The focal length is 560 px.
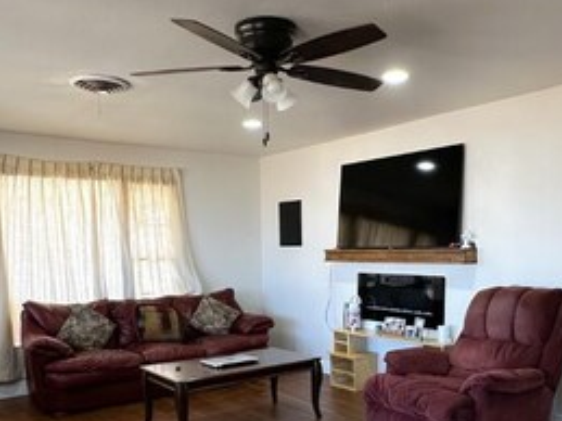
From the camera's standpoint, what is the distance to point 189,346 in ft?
17.8

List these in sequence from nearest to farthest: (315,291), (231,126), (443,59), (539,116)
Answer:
(443,59) → (539,116) → (231,126) → (315,291)

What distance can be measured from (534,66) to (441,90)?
71 cm

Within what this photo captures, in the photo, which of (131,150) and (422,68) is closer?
(422,68)

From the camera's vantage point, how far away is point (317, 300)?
628 cm

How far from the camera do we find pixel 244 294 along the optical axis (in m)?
6.95

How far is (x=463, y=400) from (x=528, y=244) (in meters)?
1.62

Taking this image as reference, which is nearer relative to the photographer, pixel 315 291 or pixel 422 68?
pixel 422 68

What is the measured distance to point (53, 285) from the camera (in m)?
5.62

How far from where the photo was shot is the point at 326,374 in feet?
19.6

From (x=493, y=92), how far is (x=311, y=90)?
1376mm

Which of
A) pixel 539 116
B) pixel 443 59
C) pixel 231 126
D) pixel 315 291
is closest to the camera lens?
pixel 443 59

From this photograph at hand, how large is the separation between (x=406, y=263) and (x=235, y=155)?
8.93ft

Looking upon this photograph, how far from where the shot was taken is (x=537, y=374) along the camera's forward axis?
3.29m

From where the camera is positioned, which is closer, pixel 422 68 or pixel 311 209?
pixel 422 68

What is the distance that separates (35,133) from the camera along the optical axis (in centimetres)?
564

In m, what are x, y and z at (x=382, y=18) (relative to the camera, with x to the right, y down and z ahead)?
(0.52, -0.91, 2.90)

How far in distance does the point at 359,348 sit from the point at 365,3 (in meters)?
3.72

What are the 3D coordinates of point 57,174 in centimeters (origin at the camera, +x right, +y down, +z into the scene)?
(-217, -29, 572)

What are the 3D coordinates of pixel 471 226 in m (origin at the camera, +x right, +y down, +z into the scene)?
(1.63, 0.17, 4.64)

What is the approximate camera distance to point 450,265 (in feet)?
15.8

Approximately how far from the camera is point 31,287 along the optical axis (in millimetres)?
5505

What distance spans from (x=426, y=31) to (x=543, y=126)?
1.66 m
